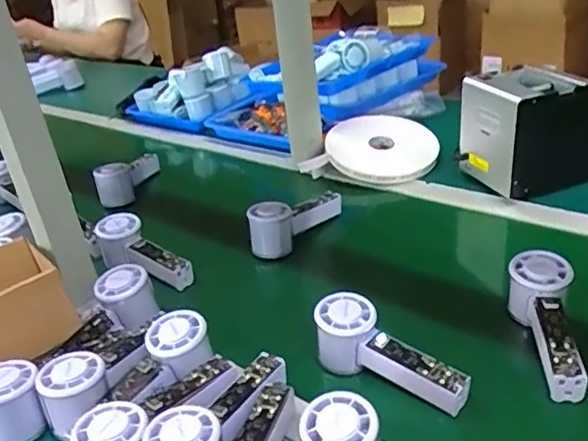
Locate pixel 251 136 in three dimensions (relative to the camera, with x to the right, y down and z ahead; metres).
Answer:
(-0.083, -0.163, 1.127)

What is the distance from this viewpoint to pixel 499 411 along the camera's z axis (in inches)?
19.81

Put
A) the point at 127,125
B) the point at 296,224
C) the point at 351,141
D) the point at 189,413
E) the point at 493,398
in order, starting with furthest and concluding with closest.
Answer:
the point at 127,125 → the point at 351,141 → the point at 296,224 → the point at 493,398 → the point at 189,413

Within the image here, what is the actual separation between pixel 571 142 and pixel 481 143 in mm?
116

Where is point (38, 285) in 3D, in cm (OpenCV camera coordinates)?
(-24.1, 6.2, 54.8)

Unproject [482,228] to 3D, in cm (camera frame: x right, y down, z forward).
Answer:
(28.2, 1.3, 86.5)

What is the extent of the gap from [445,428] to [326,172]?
0.529 m

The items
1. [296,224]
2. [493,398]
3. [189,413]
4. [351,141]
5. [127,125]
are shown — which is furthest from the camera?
[127,125]

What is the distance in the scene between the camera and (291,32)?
0.867m

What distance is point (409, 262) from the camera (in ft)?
2.967

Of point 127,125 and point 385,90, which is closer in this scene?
point 385,90

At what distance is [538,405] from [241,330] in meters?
0.376

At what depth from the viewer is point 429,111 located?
1.121 metres

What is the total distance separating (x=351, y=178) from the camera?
0.914 meters

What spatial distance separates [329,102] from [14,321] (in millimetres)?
657

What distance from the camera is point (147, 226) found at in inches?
30.06

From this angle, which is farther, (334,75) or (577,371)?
(334,75)

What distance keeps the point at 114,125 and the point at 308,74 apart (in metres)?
0.648

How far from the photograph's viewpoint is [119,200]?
97.2 cm

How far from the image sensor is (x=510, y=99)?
2.437 ft

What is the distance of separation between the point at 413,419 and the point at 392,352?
2.56 inches

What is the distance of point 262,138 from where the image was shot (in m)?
1.117
